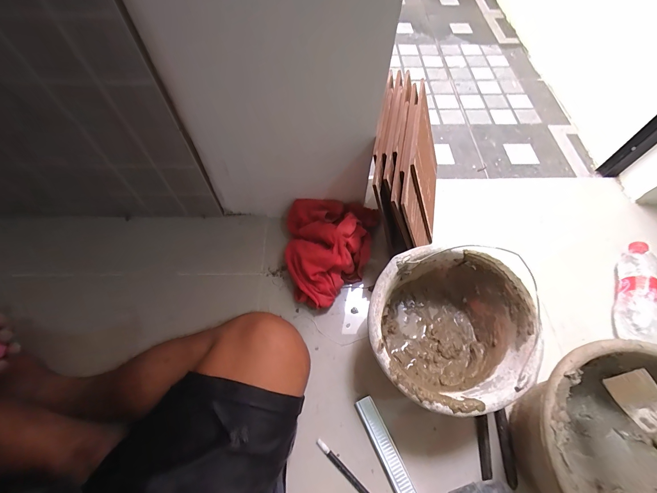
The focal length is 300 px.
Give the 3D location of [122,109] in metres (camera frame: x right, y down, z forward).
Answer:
(-0.325, -0.217, 0.471)

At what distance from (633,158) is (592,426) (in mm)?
686

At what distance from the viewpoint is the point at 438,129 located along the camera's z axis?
36.60 inches

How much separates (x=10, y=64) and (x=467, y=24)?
151.0 centimetres

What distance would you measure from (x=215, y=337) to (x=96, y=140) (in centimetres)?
41.0

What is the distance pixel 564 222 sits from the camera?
77.4 centimetres

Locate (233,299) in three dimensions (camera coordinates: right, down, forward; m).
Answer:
(-0.202, 0.113, 0.637)

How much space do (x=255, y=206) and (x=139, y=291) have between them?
31.0 cm

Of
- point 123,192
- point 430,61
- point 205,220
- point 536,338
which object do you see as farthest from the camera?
point 430,61

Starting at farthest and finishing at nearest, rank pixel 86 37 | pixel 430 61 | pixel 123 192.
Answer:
pixel 430 61 > pixel 123 192 > pixel 86 37

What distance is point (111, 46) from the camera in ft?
1.282

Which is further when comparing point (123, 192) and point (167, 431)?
point (123, 192)

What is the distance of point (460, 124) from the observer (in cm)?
95.3

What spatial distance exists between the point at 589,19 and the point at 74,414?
6.962ft

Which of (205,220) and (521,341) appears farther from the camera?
(205,220)

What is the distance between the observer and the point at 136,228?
0.711 metres

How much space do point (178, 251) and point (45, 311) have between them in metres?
0.274

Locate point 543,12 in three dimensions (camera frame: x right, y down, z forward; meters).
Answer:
(0.977, -1.065, 1.356)

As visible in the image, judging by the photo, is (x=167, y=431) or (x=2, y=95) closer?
(x=167, y=431)

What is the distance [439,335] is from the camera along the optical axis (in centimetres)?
56.0

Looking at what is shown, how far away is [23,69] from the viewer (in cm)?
41.6

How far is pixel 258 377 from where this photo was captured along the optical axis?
0.391m

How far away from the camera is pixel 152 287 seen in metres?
0.646
